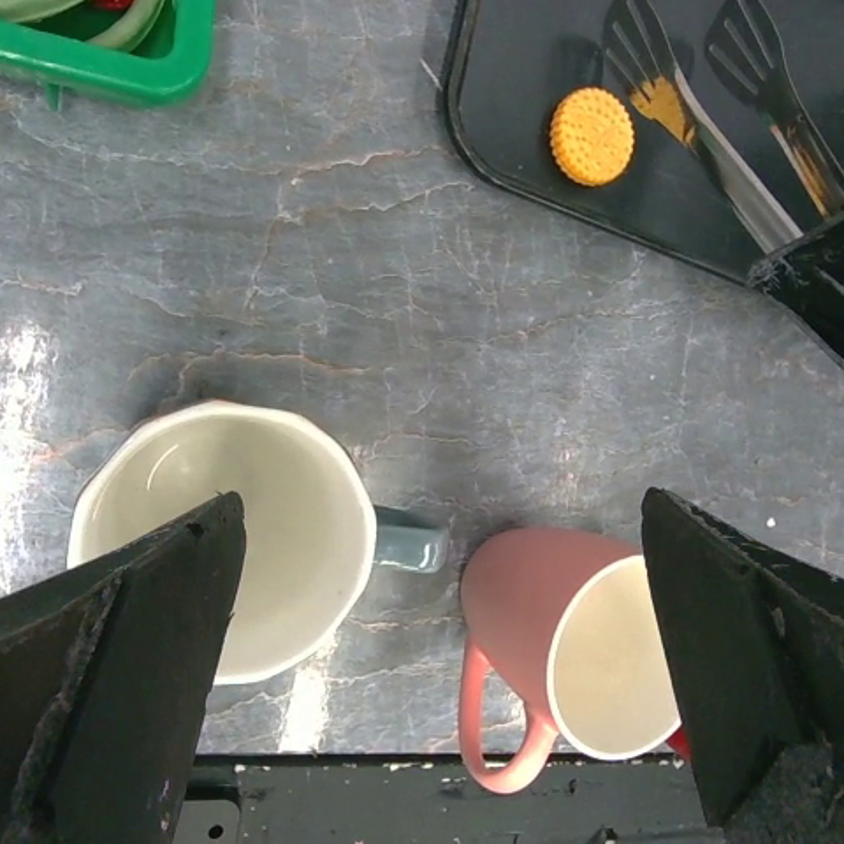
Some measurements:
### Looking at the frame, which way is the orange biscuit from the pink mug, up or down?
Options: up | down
up

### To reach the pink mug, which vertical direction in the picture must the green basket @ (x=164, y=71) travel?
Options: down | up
down

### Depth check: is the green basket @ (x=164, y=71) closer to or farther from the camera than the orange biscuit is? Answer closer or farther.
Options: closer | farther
closer

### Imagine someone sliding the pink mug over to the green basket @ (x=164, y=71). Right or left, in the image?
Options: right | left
left

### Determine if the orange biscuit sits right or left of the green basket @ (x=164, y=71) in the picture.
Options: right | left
right

